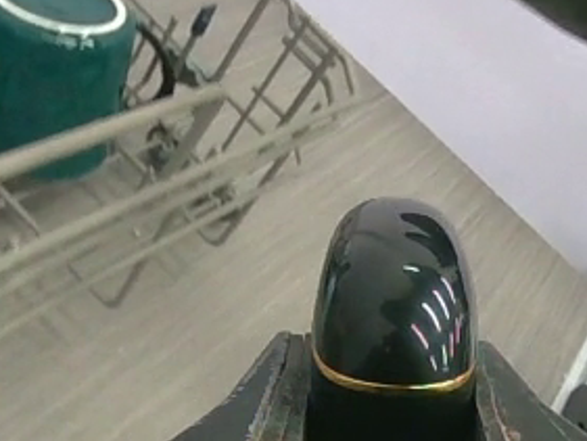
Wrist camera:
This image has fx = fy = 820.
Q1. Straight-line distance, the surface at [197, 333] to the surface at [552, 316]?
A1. It comes to 345 mm.

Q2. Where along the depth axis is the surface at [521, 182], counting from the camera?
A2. About 810 mm.

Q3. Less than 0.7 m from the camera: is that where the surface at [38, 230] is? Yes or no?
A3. Yes.

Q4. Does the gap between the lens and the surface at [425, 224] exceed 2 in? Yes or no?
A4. Yes.

